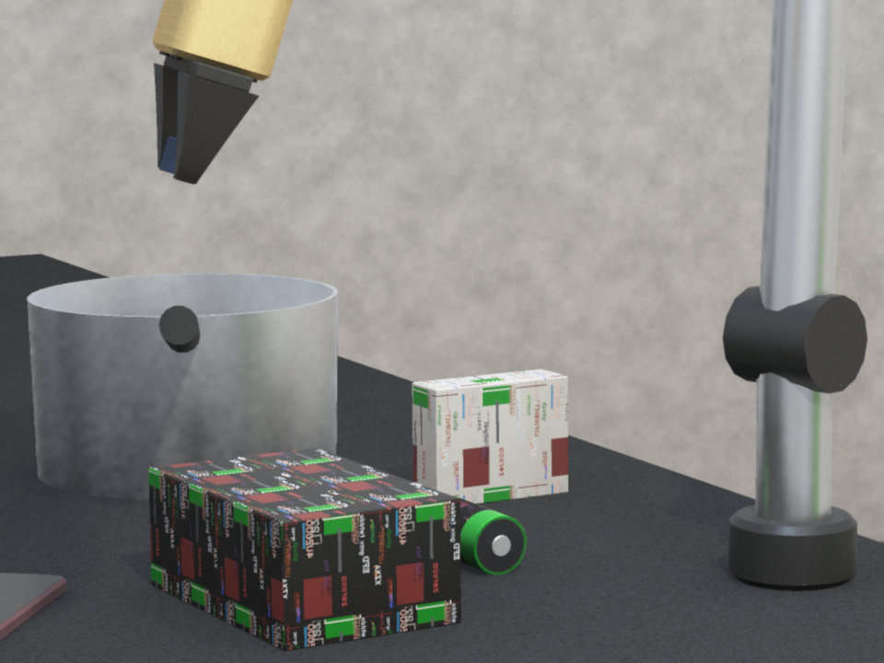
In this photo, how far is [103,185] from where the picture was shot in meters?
4.832

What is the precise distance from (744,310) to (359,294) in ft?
11.464

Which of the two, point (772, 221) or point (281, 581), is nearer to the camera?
point (281, 581)

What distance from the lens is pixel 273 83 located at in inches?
191.91

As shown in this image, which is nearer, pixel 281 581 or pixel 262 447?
pixel 281 581

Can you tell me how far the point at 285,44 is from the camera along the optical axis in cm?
486.9

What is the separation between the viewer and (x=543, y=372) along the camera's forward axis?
173.0cm

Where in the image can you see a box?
(492,436)

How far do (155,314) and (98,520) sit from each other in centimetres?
25.9

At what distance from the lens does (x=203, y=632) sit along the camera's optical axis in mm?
1408

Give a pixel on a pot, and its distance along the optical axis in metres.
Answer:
[184,389], 1.706 metres

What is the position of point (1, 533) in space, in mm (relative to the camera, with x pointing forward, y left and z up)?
(1632, 259, -119)

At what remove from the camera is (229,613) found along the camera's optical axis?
4.659ft

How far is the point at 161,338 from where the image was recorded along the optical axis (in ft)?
5.576

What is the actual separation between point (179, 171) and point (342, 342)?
3.817 metres

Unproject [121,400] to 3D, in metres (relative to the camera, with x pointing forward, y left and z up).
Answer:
(1.712, 0.198, -0.042)

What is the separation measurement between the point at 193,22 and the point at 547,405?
0.616 m

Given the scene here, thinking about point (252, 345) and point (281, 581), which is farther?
point (252, 345)

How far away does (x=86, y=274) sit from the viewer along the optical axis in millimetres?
2761
